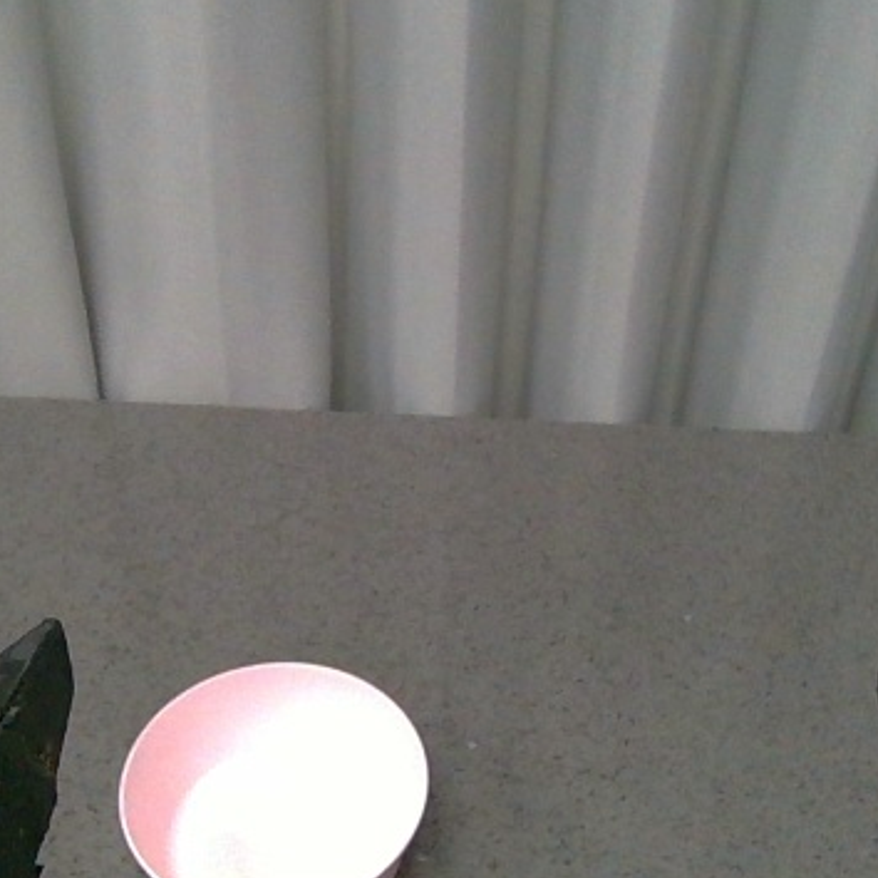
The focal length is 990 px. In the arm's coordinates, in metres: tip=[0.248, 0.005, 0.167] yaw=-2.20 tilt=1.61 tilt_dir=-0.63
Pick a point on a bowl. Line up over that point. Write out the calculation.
Bowl: at (279, 807)
Where the gripper would land: below the image
Gap right in the image ≈ -0.057 m
Gap up in the image ≈ 0.223 m
Image right, in the arm's axes = (cos(yaw), sin(yaw)) = (cos(-2.20), sin(-2.20)) = (-0.589, -0.808)
Image up, in the arm's axes = (-sin(yaw), cos(yaw)) = (0.808, -0.589)
Move = gap right × image right + gap up × image up = -0.057 × (-0.589, -0.808) + 0.223 × (0.808, -0.589) = (0.214, -0.085) m
New position = tip + move = (0.248, 0.005) + (0.214, -0.085) = (0.462, -0.080) m
Distance to move = √(0.214² + (-0.085)²) = 0.230 m
Lined up before the move (within 0.02 m)? 0.230 ≥ 0.02, so no
